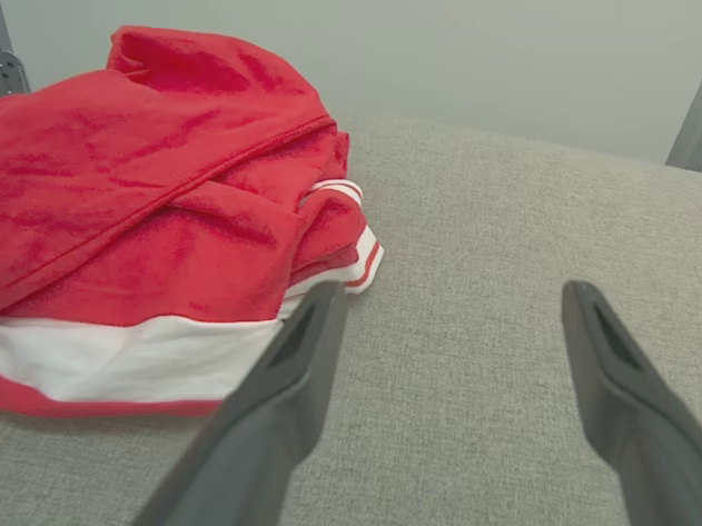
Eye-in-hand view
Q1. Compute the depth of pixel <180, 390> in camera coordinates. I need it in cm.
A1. 20.9

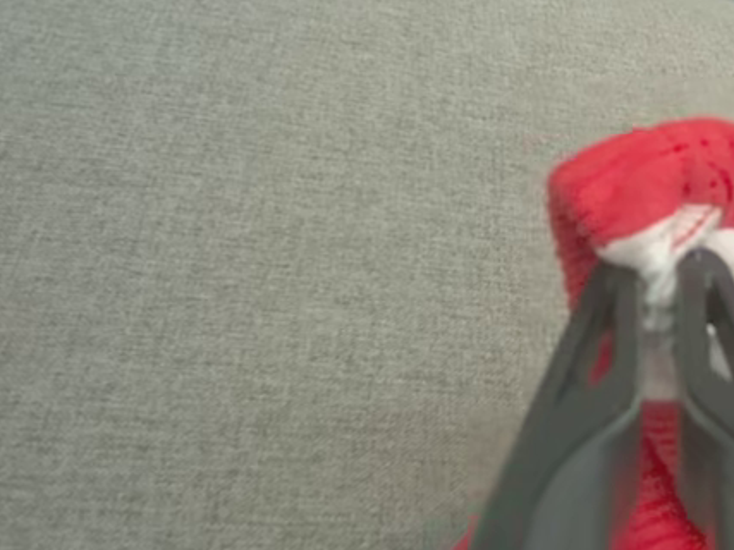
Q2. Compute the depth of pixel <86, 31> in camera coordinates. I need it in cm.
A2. 26.6

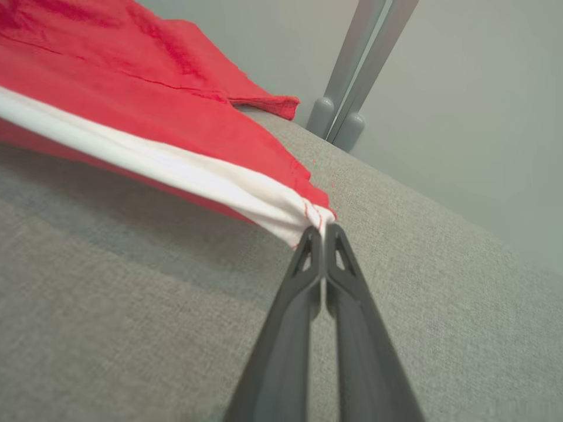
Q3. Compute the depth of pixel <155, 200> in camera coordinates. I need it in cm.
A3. 19.9

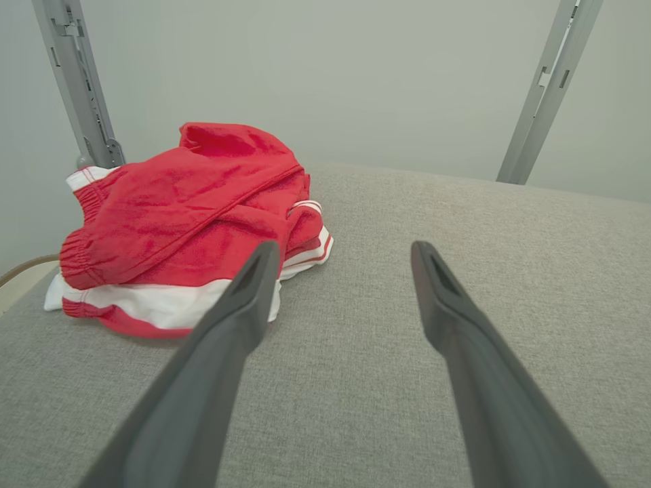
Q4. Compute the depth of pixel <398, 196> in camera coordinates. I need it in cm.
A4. 41.0

